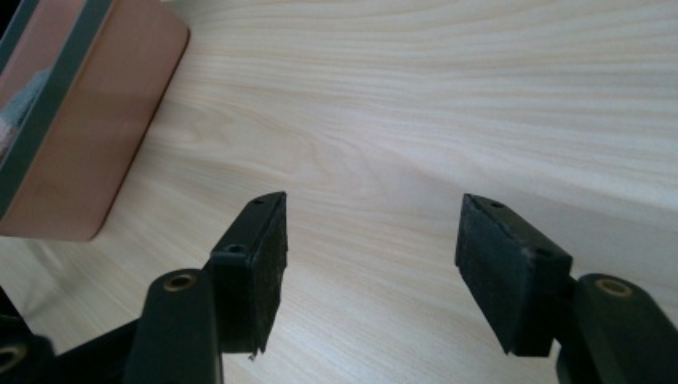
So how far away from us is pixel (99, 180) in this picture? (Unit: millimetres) Its depth is about 322 millimetres.
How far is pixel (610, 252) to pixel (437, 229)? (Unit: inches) Somewhere around 2.8 inches.
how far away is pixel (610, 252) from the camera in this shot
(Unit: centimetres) Depth: 13.9 centimetres.
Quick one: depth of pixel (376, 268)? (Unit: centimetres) 18.7 centimetres.
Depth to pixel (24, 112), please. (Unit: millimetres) That's 298 millimetres.
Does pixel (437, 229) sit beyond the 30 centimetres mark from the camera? no
